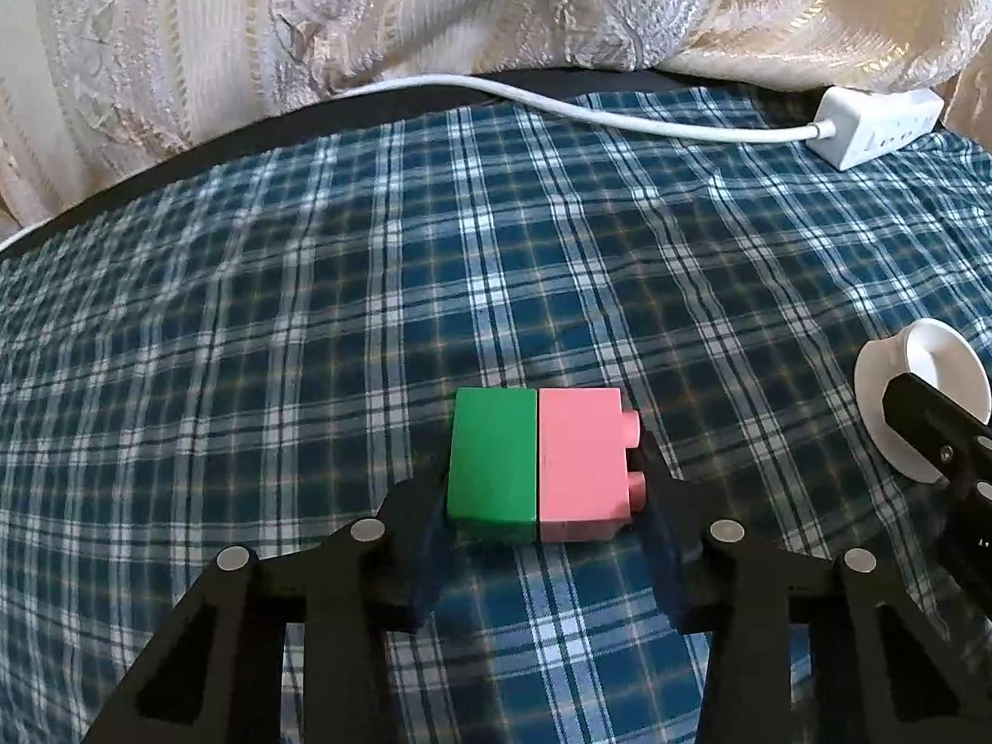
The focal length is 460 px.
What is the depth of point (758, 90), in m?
0.264
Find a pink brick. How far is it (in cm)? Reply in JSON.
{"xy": [587, 434], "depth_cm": 9.9}
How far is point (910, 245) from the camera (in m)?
0.189
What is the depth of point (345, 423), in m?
0.133
